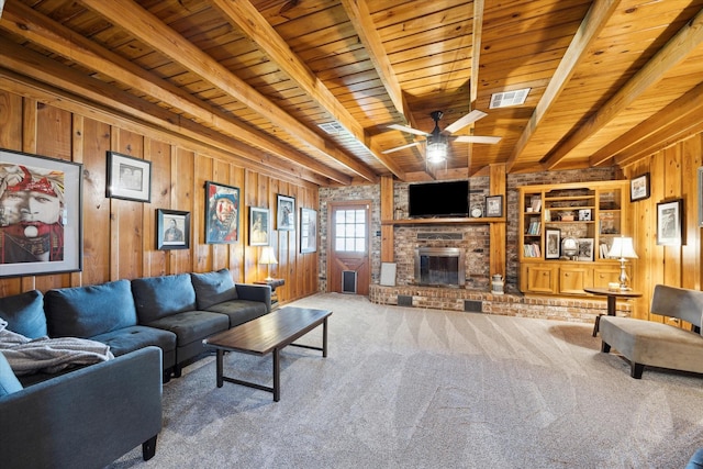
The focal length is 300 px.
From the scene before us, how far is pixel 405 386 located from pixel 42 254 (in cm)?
326

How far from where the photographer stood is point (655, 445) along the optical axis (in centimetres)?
187

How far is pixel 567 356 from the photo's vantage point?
3240 millimetres

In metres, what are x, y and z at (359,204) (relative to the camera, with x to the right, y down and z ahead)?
(0.18, -0.66, 6.66)

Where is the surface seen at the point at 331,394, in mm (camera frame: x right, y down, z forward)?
(-165, 1299, 2432)

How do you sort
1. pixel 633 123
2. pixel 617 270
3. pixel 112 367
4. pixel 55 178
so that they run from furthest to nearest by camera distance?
pixel 617 270, pixel 633 123, pixel 55 178, pixel 112 367

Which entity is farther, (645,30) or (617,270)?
(617,270)

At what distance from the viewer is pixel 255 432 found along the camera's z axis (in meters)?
1.97

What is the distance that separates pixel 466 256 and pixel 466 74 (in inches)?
156

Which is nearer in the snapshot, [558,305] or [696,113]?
[696,113]

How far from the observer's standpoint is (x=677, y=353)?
8.71 feet

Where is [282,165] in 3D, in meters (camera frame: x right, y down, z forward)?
(-1.16, -1.17, 5.07)

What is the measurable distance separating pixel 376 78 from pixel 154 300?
9.85 ft

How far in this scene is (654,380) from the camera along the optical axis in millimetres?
2695

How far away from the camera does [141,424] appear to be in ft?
5.52

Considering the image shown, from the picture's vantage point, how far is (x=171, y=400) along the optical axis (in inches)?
91.8

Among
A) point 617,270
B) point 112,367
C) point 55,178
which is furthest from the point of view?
point 617,270

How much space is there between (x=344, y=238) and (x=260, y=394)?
4.58 metres

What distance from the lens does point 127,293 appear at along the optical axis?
287 cm

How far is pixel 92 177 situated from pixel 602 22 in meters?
4.05

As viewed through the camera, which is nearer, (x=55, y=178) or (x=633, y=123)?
(x=55, y=178)

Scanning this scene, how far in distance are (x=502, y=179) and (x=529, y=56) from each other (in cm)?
366

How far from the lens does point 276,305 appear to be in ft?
14.7
